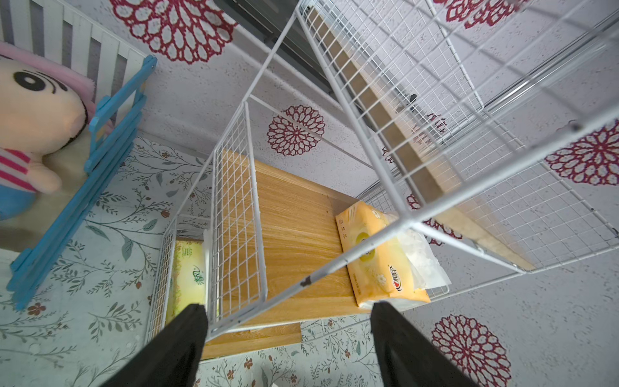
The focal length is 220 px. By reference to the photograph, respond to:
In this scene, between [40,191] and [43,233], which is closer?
[40,191]

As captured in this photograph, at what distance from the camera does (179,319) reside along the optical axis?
0.08m

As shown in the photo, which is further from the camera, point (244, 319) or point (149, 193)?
point (149, 193)

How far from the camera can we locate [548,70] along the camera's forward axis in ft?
1.92

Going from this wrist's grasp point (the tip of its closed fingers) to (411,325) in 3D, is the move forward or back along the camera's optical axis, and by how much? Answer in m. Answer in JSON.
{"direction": "back", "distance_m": 0.019}

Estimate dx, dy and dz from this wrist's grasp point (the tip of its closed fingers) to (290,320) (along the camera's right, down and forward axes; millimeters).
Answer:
(-4, 64, 110)

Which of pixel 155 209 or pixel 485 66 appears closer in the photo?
pixel 155 209

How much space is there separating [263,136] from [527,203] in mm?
736

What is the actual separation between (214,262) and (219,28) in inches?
16.16

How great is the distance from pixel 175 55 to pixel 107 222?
1.047 feet

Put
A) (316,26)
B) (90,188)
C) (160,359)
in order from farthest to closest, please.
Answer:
(90,188), (316,26), (160,359)

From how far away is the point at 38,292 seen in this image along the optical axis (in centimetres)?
28.2

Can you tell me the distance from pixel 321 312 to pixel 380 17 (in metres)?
0.49

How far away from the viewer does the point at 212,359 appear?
1.186 feet

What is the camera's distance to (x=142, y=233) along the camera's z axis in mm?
396

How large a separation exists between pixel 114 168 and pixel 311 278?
45.6cm

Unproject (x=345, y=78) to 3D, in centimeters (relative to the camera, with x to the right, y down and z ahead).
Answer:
(2.9, -6.0, 12.3)

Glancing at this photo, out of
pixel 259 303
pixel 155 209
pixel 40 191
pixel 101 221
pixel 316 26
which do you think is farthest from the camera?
pixel 155 209

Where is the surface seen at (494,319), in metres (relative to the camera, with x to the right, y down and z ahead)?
(0.548, 0.327, 0.590)

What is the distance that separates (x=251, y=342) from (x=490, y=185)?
0.45m

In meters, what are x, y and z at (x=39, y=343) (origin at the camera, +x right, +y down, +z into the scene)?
(-0.309, 0.173, 0.260)

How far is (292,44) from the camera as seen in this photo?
1.160 feet

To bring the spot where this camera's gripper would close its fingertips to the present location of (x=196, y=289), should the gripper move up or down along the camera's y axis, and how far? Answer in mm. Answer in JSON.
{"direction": "down", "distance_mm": 91}

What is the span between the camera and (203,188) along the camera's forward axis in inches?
20.46

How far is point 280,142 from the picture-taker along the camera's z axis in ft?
2.11

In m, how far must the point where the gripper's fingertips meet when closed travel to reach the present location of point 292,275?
0.14

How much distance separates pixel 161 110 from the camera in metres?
0.51
